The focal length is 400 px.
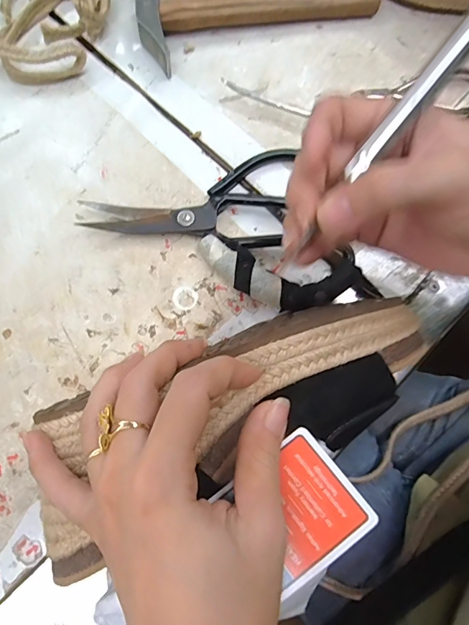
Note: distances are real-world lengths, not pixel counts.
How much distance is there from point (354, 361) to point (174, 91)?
0.863 ft

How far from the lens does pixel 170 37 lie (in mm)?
338

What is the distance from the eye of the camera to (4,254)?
0.896 feet

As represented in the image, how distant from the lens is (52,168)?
29.7cm

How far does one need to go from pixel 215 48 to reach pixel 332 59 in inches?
3.89

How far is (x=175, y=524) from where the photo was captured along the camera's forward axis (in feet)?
0.441

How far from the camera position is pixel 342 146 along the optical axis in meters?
0.204

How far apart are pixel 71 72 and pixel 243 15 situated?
0.148m

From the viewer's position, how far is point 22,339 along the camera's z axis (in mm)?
259

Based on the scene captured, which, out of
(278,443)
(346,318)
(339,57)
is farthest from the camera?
(339,57)

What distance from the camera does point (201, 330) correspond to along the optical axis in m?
0.274

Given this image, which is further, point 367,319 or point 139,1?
point 139,1

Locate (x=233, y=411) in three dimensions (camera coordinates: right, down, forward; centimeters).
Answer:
(-0.2, 4.8, 19.6)

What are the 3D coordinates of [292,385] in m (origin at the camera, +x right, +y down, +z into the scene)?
(0.026, 0.035, 0.194)

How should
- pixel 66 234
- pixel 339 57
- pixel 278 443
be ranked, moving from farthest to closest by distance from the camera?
1. pixel 339 57
2. pixel 66 234
3. pixel 278 443

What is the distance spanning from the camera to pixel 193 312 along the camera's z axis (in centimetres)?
27.7

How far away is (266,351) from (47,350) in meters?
0.154

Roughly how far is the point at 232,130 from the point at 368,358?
214 millimetres

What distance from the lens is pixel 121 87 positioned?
326 mm

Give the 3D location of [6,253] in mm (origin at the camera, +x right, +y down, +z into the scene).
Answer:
(-163, -42, 273)

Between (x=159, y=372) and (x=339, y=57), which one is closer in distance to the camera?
(x=159, y=372)

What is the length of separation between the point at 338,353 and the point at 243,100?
232 mm

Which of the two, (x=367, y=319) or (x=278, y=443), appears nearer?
(x=278, y=443)
